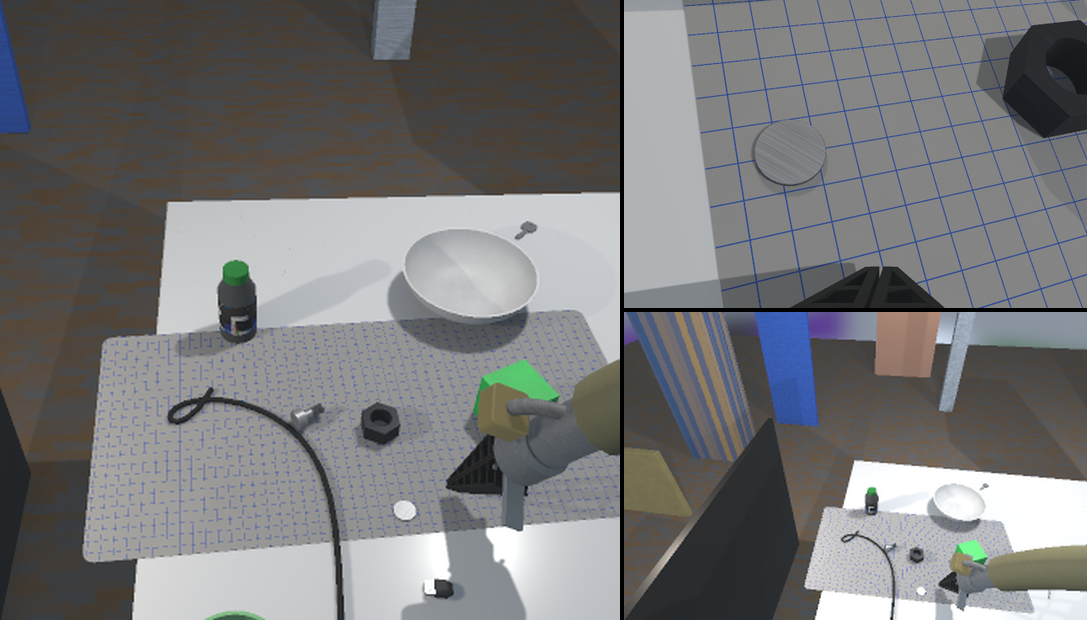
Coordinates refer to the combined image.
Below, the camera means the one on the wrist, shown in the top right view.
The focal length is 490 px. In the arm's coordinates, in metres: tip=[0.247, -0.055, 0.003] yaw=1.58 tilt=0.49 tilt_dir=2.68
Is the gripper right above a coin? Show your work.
Coin: pixel (790, 152)
Where the gripper would land: (873, 301)
Gap right in the image ≈ -0.030 m
Gap up in the image ≈ 0.045 m
Image right, in the arm's axes = (cos(yaw), sin(yaw)) = (cos(1.58), sin(1.58)) = (-0.009, 1.000)
Image up, in the arm's axes = (-sin(yaw), cos(yaw)) = (-1.000, -0.009)
Move = gap right × image right + gap up × image up = -0.030 × (-0.009, 1.000) + 0.045 × (-1.000, -0.009) = (-0.045, -0.030) m
Goal = tip + move = (0.247, -0.055) + (-0.045, -0.030) = (0.202, -0.085) m
Length of the move = √((-0.045)² + (-0.030)²) = 0.054 m
Lined up (within 0.02 m)? 0.054 ≥ 0.02, so no
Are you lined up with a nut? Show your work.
Nut: pixel (1077, 64)
Where the gripper would land: (873, 301)
Gap right in the image ≈ 0.078 m
Gap up in the image ≈ 0.091 m
Image right, in the arm's axes = (cos(yaw), sin(yaw)) = (cos(1.58), sin(1.58)) = (-0.009, 1.000)
Image up, in the arm's axes = (-sin(yaw), cos(yaw)) = (-1.000, -0.009)
Move = gap right × image right + gap up × image up = 0.078 × (-0.009, 1.000) + 0.091 × (-1.000, -0.009) = (-0.092, 0.077) m
Goal = tip + move = (0.247, -0.055) + (-0.092, 0.077) = (0.155, 0.022) m
Length of the move = √((-0.092)² + 0.077²) = 0.120 m
Lined up (within 0.02 m)? 0.120 ≥ 0.02, so no
